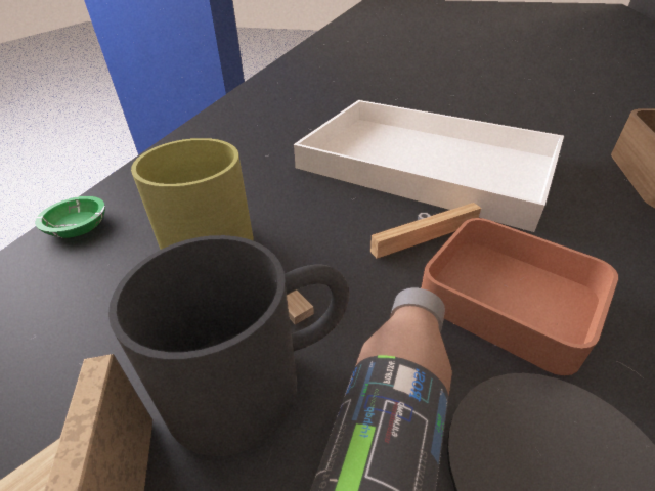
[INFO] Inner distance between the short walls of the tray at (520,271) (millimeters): 98
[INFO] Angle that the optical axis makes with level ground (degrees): 39
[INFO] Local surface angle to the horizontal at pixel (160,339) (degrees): 90
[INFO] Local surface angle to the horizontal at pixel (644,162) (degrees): 90
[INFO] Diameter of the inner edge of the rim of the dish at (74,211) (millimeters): 45
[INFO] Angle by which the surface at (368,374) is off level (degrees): 35
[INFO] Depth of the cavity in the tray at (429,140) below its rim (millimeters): 24
